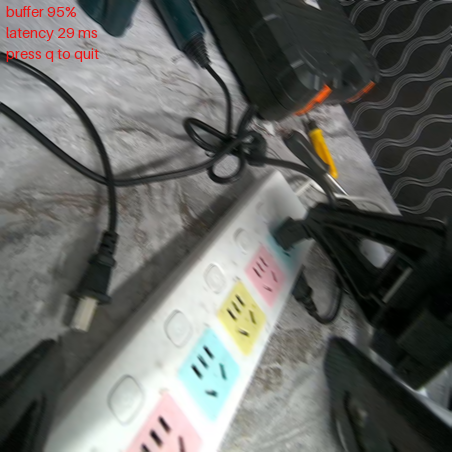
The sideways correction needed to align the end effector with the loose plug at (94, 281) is 5.7 cm left.
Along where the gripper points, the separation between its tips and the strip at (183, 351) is 3.9 cm.
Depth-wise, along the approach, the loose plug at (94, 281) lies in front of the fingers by 5.9 cm.
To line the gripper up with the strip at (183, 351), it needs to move 0.7 cm left.
